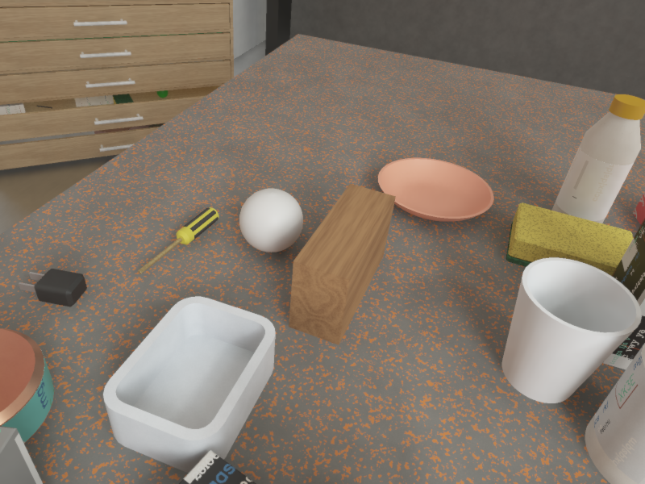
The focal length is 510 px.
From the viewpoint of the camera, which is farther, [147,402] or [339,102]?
[339,102]

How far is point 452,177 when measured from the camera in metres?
0.58

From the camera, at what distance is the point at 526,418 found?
34.6 centimetres

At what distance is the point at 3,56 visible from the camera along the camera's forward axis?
155.0 cm

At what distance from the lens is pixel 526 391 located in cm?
35.8

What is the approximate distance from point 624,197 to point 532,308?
378 millimetres

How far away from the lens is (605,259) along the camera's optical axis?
1.486 ft

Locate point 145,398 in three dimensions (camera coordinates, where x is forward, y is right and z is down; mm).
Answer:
(328, -114, 101)

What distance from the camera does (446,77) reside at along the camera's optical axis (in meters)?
0.90

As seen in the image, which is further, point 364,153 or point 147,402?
point 364,153

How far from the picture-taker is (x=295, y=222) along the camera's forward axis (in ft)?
1.43

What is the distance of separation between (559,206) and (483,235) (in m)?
0.10

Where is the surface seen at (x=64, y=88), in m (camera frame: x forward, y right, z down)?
(1.679, -0.849, -0.506)

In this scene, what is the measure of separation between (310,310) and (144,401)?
127 millimetres

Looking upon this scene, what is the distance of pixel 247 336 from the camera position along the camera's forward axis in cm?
35.9

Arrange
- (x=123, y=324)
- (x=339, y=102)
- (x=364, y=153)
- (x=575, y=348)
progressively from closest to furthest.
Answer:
(x=575, y=348), (x=123, y=324), (x=364, y=153), (x=339, y=102)

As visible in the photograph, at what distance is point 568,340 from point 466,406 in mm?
83

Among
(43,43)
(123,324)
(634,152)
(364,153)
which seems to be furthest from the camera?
(43,43)

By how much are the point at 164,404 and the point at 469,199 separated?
0.38m

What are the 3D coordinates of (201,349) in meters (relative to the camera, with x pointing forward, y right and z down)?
(0.364, -0.086, 0.077)

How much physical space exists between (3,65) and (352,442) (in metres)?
1.73

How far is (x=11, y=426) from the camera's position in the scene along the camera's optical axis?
0.28m

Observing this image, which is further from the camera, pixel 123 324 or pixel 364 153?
pixel 364 153
